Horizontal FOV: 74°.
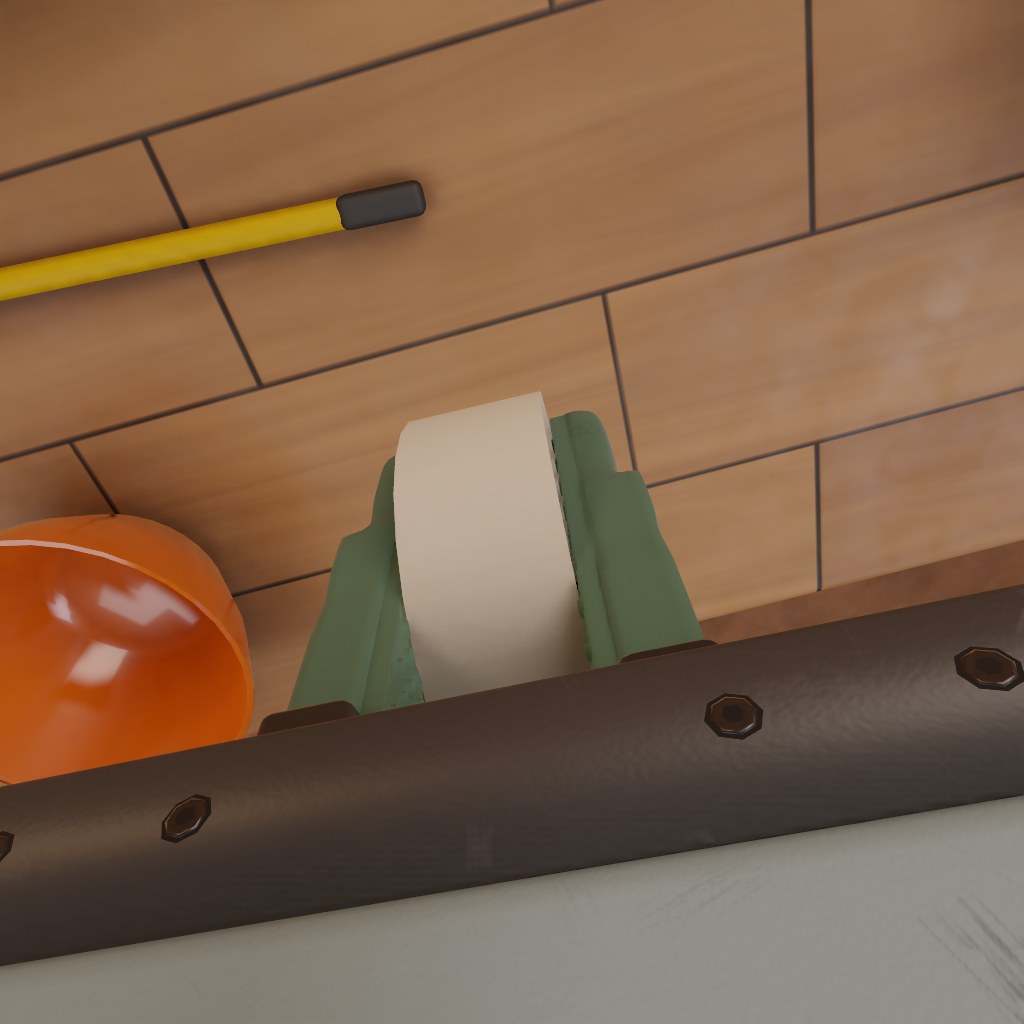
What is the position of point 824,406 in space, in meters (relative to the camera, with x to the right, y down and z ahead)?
(0.135, -0.046, 0.295)

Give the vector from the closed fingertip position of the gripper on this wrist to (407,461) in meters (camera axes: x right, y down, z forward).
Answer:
(-0.015, 0.001, -0.037)

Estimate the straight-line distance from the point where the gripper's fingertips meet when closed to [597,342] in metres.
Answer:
0.138

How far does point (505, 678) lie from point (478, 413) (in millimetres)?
49

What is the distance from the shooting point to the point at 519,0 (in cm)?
21.4

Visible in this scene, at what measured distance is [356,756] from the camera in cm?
6.4

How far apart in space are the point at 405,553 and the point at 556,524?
0.078ft

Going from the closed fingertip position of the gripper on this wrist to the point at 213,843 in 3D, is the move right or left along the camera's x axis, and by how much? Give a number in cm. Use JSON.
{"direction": "left", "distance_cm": 2.3}

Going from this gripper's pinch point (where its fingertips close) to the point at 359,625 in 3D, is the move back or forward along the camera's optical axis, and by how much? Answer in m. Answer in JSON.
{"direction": "back", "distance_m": 0.052}

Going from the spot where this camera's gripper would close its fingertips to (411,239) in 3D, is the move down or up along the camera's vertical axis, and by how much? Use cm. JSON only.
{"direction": "up", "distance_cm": 8.9}

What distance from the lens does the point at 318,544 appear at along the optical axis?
308mm

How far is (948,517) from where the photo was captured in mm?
331

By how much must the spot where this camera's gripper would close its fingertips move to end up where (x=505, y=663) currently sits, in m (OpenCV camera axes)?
(0.002, 0.032, -0.051)

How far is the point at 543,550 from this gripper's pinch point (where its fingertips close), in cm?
5.3

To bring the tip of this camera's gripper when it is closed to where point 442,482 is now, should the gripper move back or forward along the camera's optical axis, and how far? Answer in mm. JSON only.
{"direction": "back", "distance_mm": 42}

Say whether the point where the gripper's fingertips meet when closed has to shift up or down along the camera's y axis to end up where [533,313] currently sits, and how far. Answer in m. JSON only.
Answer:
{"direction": "up", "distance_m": 0.068}

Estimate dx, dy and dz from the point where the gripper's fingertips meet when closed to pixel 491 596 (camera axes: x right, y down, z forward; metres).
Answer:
(0.000, 0.022, -0.051)

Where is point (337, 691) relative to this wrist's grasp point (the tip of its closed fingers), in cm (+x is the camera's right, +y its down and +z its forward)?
(-2.0, 3.3, -6.2)

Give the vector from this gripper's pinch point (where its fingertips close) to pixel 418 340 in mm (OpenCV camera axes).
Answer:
(-33, -57, 113)

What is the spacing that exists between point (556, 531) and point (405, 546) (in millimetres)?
24
